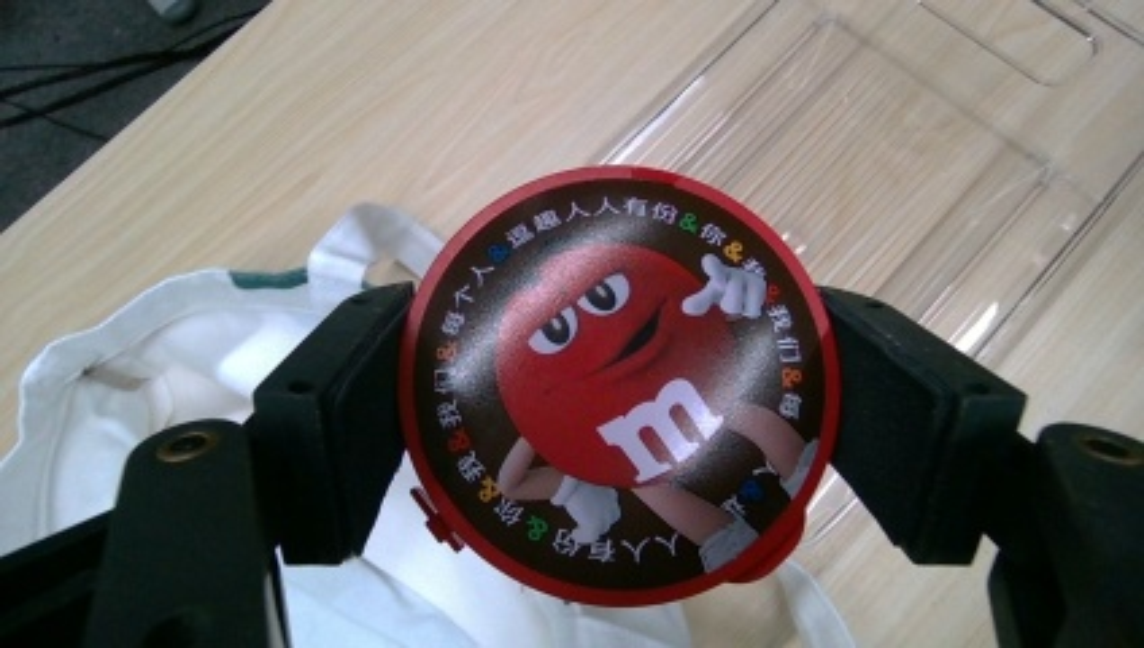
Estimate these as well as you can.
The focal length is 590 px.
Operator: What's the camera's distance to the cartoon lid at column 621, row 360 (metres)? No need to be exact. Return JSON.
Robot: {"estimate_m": 0.09}
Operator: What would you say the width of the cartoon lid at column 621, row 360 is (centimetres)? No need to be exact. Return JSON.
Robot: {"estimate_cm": 7}
